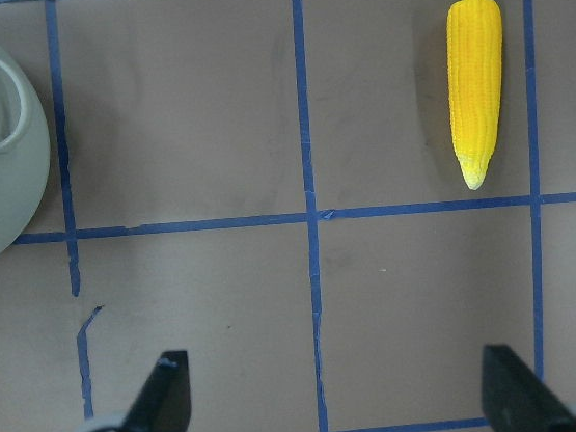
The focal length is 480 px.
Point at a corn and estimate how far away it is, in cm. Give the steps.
Pixel: (473, 18)
Opposite edges: (449, 90), (499, 90)
Apparent span = 499 - 449 = 50 px
Real span: about 4.5 cm
Depth = focal length * real span / apparent span = 480 * 4.5 / 50 = 43.2 cm
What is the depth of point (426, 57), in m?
0.488
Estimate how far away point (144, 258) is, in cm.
49.1
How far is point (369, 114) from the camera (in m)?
0.490
